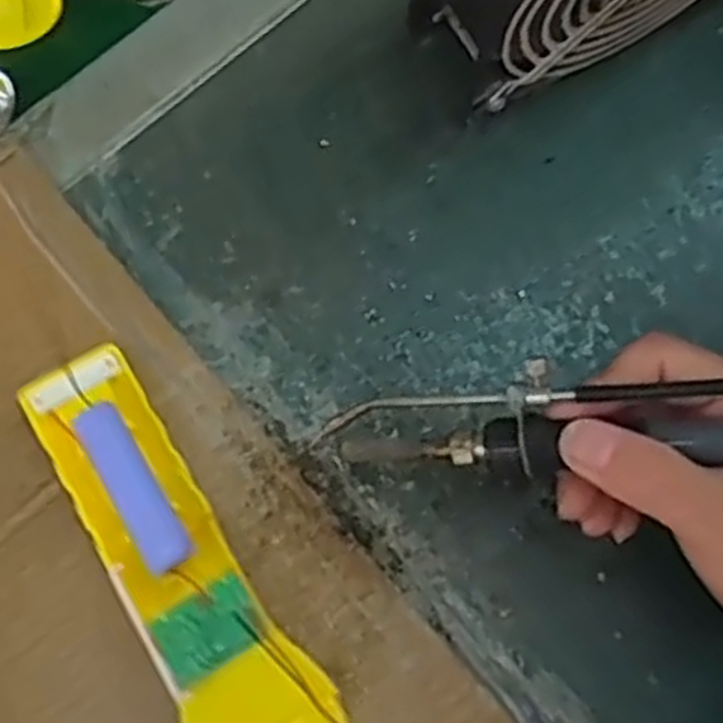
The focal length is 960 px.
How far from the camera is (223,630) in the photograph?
34.0 cm

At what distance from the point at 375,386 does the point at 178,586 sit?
0.110m

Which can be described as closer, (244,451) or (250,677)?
(250,677)

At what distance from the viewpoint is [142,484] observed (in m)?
0.349

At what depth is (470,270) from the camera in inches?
15.78

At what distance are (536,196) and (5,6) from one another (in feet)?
0.806

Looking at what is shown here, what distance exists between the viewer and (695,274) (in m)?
0.406

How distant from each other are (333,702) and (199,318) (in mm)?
153

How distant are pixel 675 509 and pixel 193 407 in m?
0.176

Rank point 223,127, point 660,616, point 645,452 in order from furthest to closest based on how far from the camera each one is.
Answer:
point 223,127
point 660,616
point 645,452

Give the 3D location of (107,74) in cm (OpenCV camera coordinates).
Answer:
(-11.2, -12.7, 40.5)

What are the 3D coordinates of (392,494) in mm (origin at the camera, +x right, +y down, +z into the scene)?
(11, 51, 385)

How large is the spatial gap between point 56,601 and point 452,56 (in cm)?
27.7

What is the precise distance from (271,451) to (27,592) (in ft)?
0.351

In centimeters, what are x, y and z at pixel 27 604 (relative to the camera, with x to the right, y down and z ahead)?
(-12.7, 9.2, 36.6)

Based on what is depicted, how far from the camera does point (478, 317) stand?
0.401m

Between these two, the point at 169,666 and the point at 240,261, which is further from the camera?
the point at 240,261

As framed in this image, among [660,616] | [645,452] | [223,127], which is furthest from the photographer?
[223,127]

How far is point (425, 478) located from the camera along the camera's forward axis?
0.387 m

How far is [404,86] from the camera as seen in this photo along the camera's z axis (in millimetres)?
416

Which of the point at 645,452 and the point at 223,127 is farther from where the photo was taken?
the point at 223,127

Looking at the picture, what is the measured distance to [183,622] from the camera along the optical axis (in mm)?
338

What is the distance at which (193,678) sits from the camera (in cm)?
33.4
